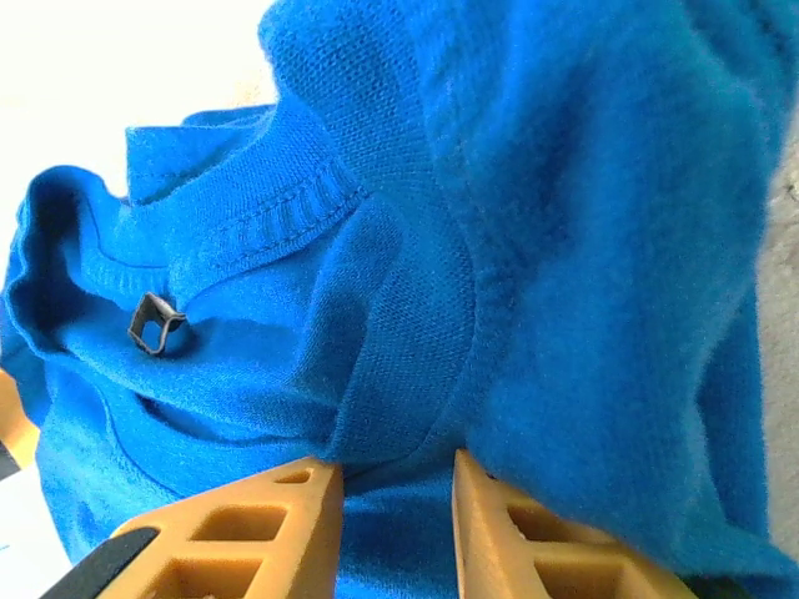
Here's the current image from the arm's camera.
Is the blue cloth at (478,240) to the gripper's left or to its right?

Right.

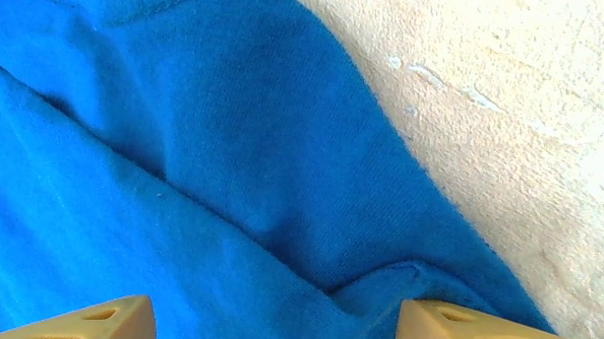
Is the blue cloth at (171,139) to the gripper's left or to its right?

Left.

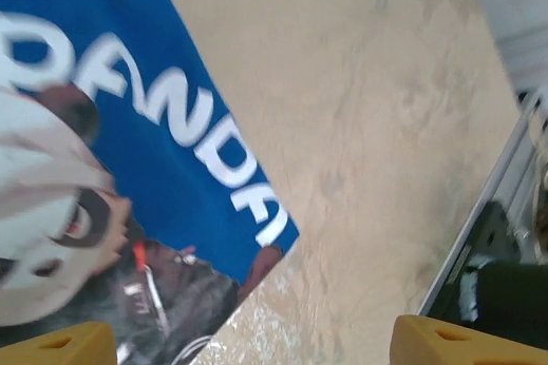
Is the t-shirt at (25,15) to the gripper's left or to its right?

Left.

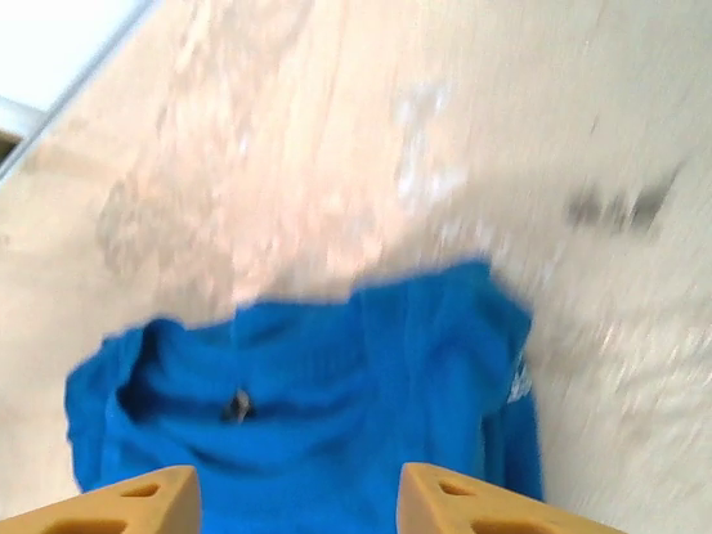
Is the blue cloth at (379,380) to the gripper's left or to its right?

Right.

